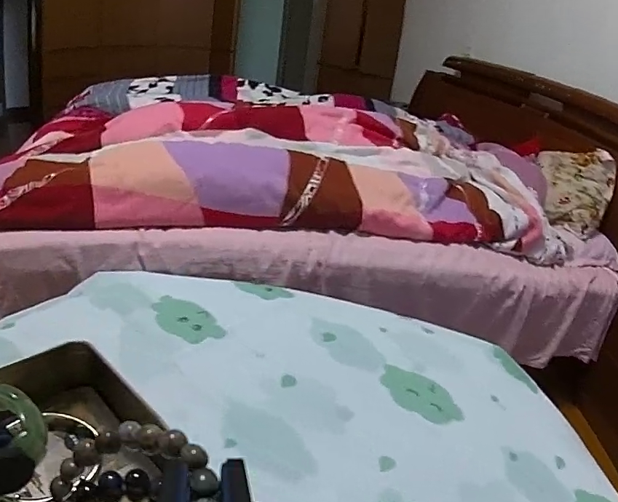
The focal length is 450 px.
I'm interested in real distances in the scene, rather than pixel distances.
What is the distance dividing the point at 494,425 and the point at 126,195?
724 millimetres

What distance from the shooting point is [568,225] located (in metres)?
1.382

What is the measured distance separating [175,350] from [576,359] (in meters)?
1.514

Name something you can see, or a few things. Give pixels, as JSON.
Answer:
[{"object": "beads", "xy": [144, 436]}]

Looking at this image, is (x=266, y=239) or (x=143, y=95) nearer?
(x=266, y=239)

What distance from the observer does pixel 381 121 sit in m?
1.430

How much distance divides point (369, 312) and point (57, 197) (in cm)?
64.4

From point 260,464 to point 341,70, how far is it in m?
3.344

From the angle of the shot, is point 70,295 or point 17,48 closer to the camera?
point 70,295

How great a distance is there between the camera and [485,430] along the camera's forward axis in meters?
0.295

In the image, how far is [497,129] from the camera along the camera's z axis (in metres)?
2.029

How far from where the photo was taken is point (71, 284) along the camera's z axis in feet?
2.402

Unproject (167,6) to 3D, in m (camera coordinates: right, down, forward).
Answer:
(-0.830, -1.763, 2.675)

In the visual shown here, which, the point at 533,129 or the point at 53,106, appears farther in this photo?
the point at 53,106

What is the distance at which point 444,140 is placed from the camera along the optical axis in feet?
5.370

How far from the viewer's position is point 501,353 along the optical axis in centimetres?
38.7

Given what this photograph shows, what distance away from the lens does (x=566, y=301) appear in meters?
1.153

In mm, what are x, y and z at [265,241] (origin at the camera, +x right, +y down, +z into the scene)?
(-84, -19, 870)
